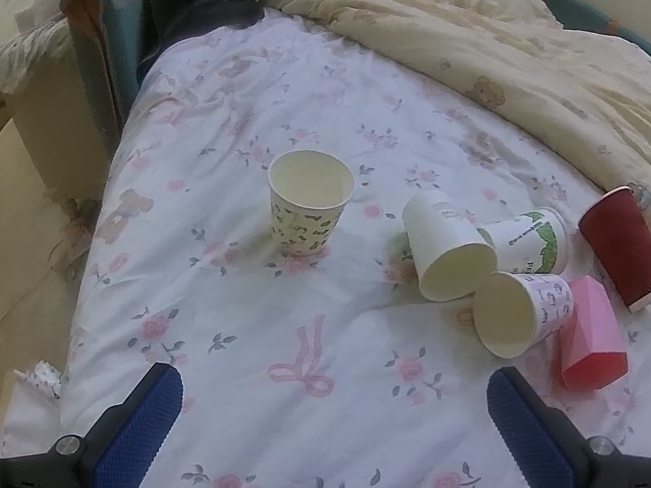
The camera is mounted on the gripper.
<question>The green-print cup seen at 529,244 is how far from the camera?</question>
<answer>283 mm</answer>
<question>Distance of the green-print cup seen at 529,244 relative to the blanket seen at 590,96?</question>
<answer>502 mm</answer>
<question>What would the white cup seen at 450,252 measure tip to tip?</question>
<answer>95 mm</answer>
